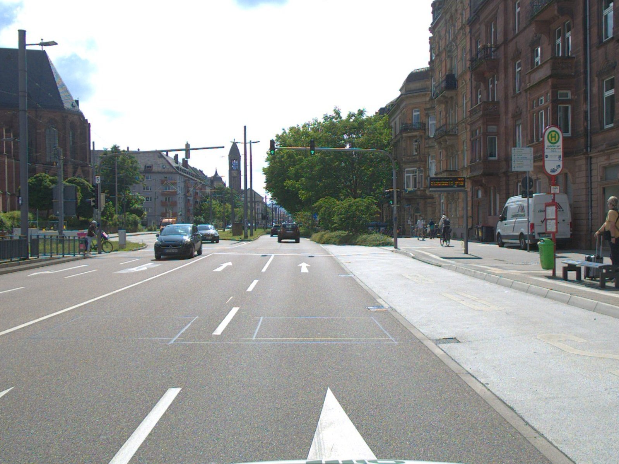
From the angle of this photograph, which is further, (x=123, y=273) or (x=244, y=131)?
(x=244, y=131)

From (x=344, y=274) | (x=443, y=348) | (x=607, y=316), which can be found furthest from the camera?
(x=344, y=274)

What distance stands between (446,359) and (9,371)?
187 inches

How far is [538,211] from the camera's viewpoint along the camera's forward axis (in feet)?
93.4

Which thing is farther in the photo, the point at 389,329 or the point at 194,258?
the point at 194,258

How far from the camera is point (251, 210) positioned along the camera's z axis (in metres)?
66.7

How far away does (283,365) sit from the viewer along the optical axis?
22.7 ft

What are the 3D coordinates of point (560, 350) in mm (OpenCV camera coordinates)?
(2946, 1326, 7287)

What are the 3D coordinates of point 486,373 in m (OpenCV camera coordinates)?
(1.83, 1.40, 6.45)

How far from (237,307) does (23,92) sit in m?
17.9

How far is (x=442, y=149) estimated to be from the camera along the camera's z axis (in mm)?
54820

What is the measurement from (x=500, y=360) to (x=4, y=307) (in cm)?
960

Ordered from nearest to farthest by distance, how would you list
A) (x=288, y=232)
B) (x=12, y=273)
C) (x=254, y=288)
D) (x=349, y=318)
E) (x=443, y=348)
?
(x=443, y=348)
(x=349, y=318)
(x=254, y=288)
(x=12, y=273)
(x=288, y=232)

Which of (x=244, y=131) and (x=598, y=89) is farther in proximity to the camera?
(x=244, y=131)

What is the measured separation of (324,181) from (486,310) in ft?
207

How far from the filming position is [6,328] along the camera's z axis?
9.33 m

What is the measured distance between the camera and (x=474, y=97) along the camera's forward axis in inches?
1837

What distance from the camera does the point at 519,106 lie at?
123 ft

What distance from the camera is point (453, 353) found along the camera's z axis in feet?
24.8

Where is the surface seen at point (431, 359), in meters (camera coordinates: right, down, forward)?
(1.42, 1.40, 7.21)

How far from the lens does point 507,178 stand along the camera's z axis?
3926 cm

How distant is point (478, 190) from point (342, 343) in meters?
40.7

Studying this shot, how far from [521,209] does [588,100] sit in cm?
558
